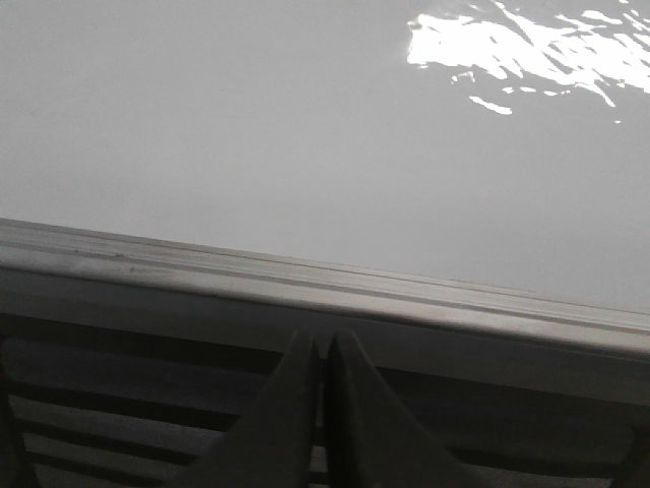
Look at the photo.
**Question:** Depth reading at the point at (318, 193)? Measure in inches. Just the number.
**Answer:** 8.5

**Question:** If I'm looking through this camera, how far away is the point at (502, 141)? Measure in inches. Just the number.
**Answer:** 8.4

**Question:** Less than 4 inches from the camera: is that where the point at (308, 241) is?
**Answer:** no

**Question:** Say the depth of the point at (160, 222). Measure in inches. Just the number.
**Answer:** 8.5

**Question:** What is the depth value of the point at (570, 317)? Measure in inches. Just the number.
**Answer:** 8.1

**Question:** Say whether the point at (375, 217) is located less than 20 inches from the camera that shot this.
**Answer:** yes

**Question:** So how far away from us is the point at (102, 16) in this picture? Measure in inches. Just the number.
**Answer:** 8.8

